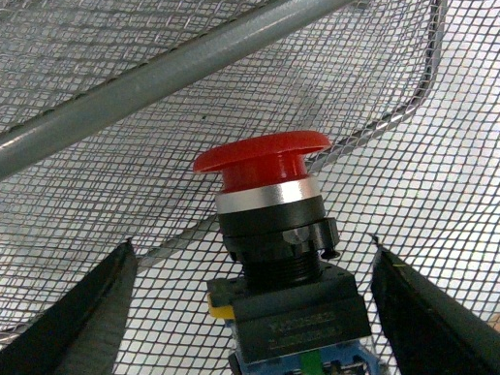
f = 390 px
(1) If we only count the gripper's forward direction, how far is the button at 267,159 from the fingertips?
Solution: 1.0 centimetres
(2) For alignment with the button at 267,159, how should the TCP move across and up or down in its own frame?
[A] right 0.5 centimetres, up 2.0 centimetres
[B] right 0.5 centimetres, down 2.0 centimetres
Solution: A
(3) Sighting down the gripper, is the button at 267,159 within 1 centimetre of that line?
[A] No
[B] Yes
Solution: A
